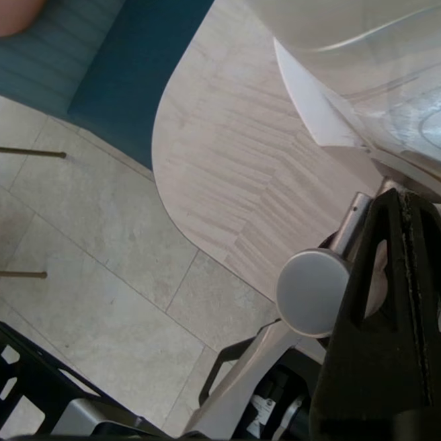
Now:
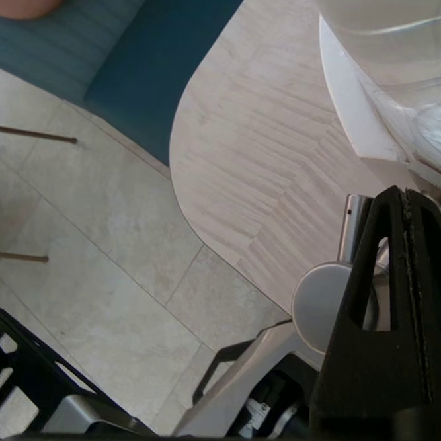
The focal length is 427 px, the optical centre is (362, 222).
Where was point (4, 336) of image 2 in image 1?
[7, 347]
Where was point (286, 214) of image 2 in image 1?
[269, 209]
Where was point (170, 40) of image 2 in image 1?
[148, 47]
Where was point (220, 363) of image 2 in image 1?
[223, 363]
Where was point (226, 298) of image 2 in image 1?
[225, 300]
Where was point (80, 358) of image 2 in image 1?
[87, 369]
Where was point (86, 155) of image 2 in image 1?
[76, 168]
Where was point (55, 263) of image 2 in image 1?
[53, 278]
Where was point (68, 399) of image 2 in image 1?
[73, 403]
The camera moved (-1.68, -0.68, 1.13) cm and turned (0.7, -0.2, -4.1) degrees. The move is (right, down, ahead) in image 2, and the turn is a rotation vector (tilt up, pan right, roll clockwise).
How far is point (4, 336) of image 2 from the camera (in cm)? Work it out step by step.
Match in image 1: (7, 347)
Lens distortion: too large to triangulate
Estimated depth ≈ 55.1 cm
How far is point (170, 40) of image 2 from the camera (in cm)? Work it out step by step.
Match in image 1: (148, 47)
Lens distortion: small
With the camera's turn undone = (148, 47) rotated by (-0.7, 0.2, 4.1) degrees = (164, 39)
Disparity in x = 164 - 170 = -6 px, too small to triangulate
Estimated depth ≈ 91.5 cm
